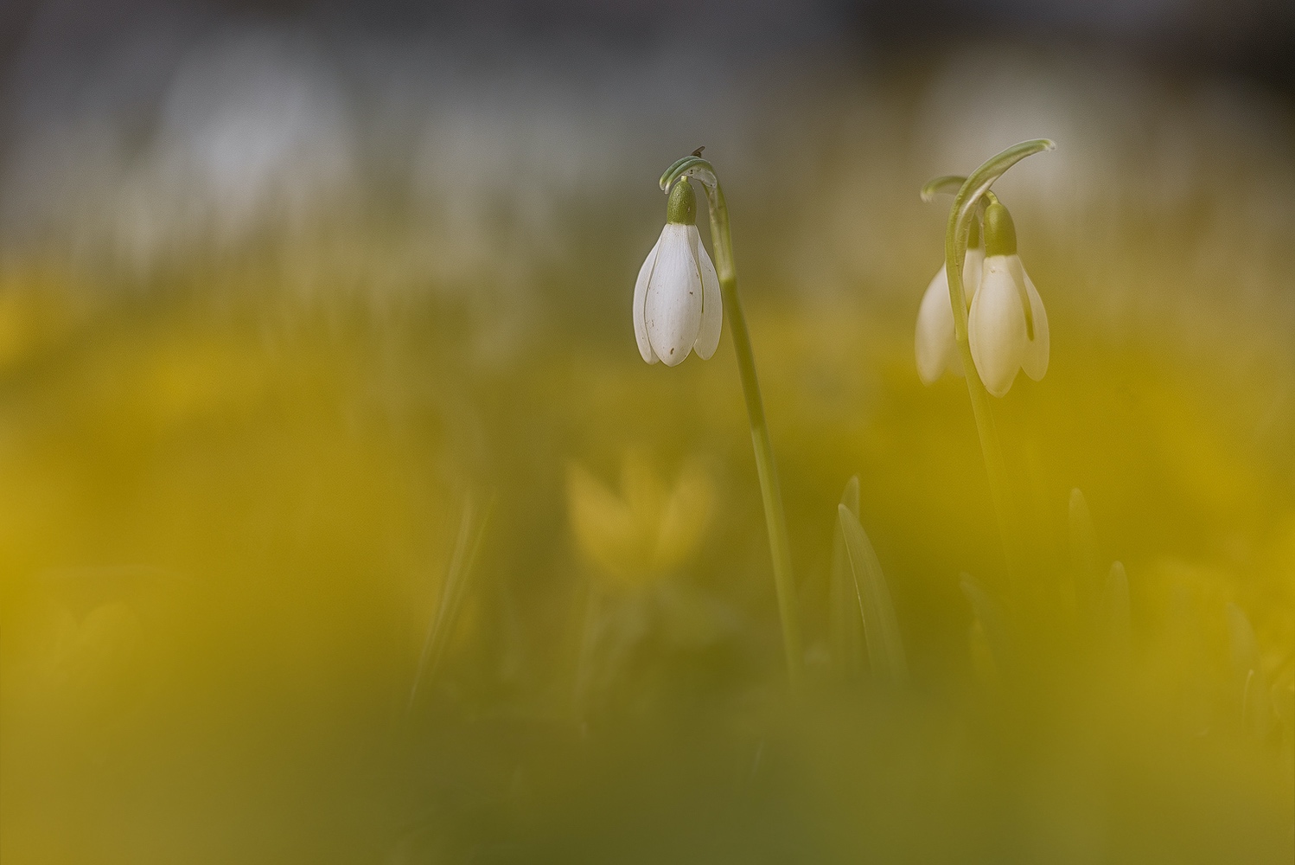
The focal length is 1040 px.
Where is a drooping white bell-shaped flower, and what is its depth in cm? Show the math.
Location: (1006, 311)
Edges: (996, 202), (1009, 388)
Span in pixels = √((1009 - 996)² + (388 - 202)²) = 186 px
Physical span ≈ 3.0 cm
Depth = focal length · physical span / span in pixels = 1040 · 3.0 / 186 = 16.8 cm
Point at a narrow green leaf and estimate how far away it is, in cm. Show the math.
Location: (452, 588)
Edges: (411, 708), (491, 497)
Span in pixels = √((491 - 411)² + (708 - 497)²) = 226 px
Physical span ≈ 3.3 cm
Depth = focal length · physical span / span in pixels = 1040 · 3.3 / 226 = 15.2 cm
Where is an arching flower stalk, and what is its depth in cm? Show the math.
Location: (697, 328)
Edges: (666, 172), (798, 682)
Span in pixels = √((798 - 666)² + (682 - 172)²) = 527 px
Physical span ≈ 8.5 cm
Depth = focal length · physical span / span in pixels = 1040 · 8.5 / 527 = 16.8 cm
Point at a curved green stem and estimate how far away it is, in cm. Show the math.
Location: (750, 396)
Edges: (699, 159), (797, 684)
Span in pixels = √((797 - 699)² + (684 - 159)²) = 534 px
Physical span ≈ 8.7 cm
Depth = focal length · physical span / span in pixels = 1040 · 8.7 / 534 = 16.9 cm
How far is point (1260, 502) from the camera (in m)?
0.194
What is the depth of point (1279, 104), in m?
0.215
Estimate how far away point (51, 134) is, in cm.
22.6
